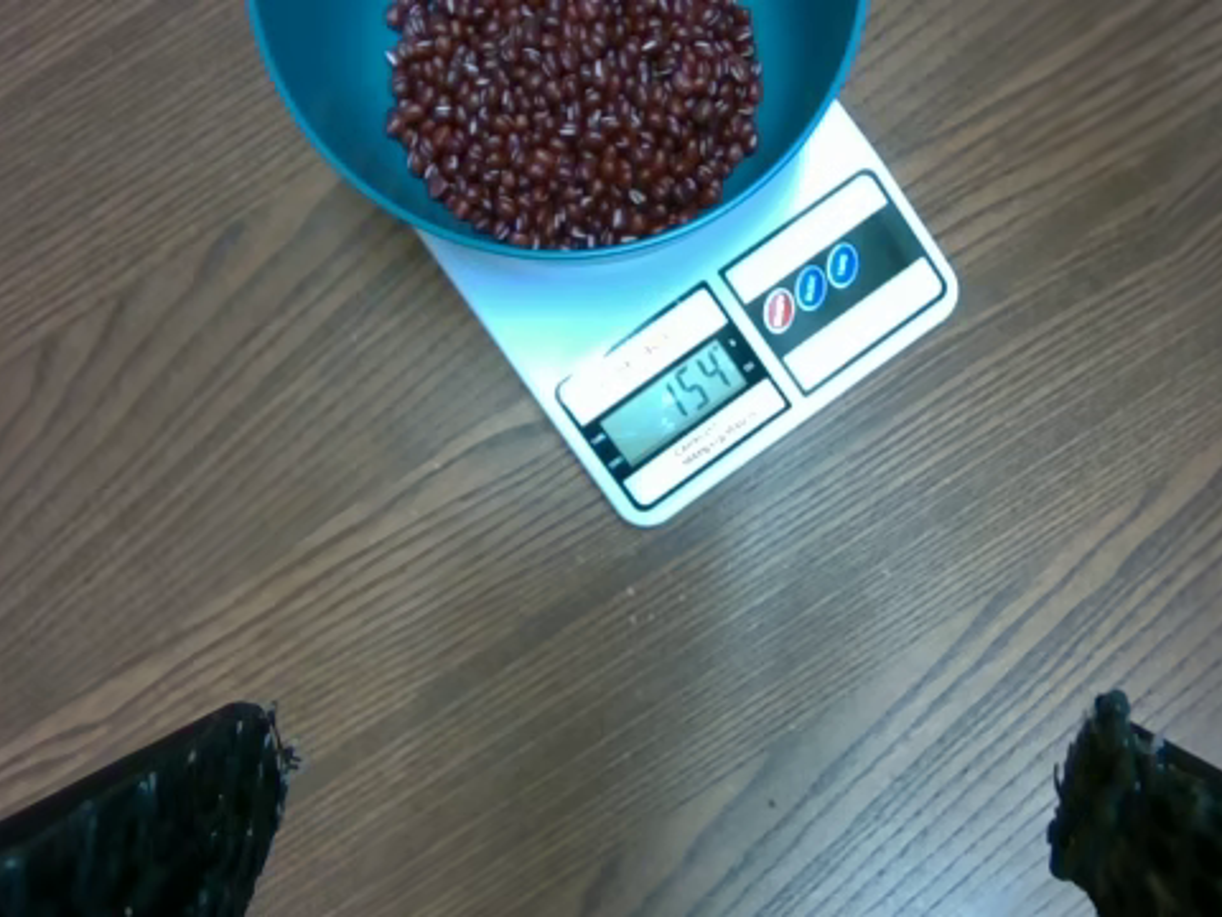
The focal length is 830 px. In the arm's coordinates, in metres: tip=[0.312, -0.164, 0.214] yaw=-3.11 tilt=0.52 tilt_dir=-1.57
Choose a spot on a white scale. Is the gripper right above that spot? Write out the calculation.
White scale: at (686, 345)
Spot straight below the gripper: (671, 586)
Gap right in the picture ≈ 0.004 m
Gap up in the picture ≈ 0.088 m
Picture right, in the arm's axes = (cos(yaw), sin(yaw)) = (cos(-3.11), sin(-3.11)) = (-1.000, -0.032)
Picture up, in the arm's axes = (-sin(yaw), cos(yaw)) = (0.032, -1.000)
Move = gap right · picture right + gap up · picture up = 0.004 · (-1.000, -0.032) + 0.088 · (0.032, -1.000) = (-0.001, -0.088) m
Goal = tip + move = (0.312, -0.164) + (-0.001, -0.088) = (0.311, -0.252) m
Length of the move = √((-0.001)² + (-0.088)²) = 0.088 m
Lined up (within 0.02 m)? 0.088 ≥ 0.02, so no
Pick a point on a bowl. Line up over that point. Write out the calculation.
Bowl: at (329, 39)
Spot straight below the gripper: (671, 586)
Gap right in the picture ≈ -0.108 m
Gap up in the picture ≈ 0.170 m
Picture right, in the arm's axes = (cos(yaw), sin(yaw)) = (cos(-3.11), sin(-3.11)) = (-1.000, -0.032)
Picture up, in the arm's axes = (-sin(yaw), cos(yaw)) = (0.032, -1.000)
Move = gap right · picture right + gap up · picture up = -0.108 · (-1.000, -0.032) + 0.170 · (0.032, -1.000) = (0.113, -0.167) m
Goal = tip + move = (0.312, -0.164) + (0.113, -0.167) = (0.425, -0.331) m
Length of the move = √(0.113² + (-0.167)²) = 0.202 m
Lined up already (within 0.02 m)? 0.202 ≥ 0.02, so no
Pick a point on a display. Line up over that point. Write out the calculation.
Display: at (663, 411)
Spot straight below the gripper: (671, 586)
Gap right in the picture ≈ -0.004 m
Gap up in the picture ≈ 0.064 m
Picture right, in the arm's axes = (cos(yaw), sin(yaw)) = (cos(-3.11), sin(-3.11)) = (-1.000, -0.032)
Picture up, in the arm's axes = (-sin(yaw), cos(yaw)) = (0.032, -1.000)
Move = gap right · picture right + gap up · picture up = -0.004 · (-1.000, -0.032) + 0.064 · (0.032, -1.000) = (0.006, -0.064) m
Goal = tip + move = (0.312, -0.164) + (0.006, -0.064) = (0.318, -0.228) m
Length of the move = √(0.006² + (-0.064)²) = 0.064 m
Lined up already (within 0.02 m)? 0.064 ≥ 0.02, so no
